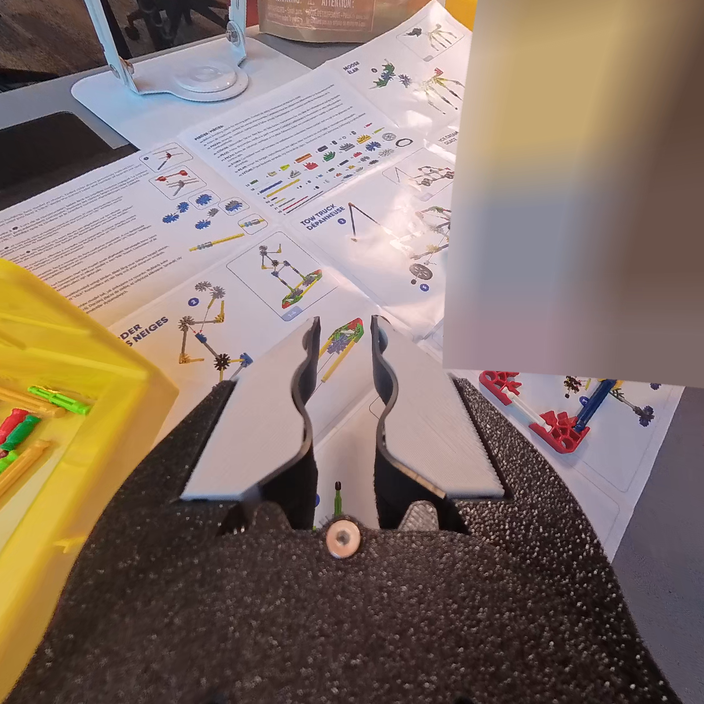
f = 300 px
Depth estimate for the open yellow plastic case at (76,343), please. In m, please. 0.107 m.
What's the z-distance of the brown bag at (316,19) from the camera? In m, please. 0.365 m.
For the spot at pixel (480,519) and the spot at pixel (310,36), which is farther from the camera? The spot at pixel (310,36).
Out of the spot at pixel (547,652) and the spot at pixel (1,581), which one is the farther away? The spot at pixel (1,581).
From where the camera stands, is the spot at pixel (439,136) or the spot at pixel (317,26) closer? The spot at pixel (439,136).
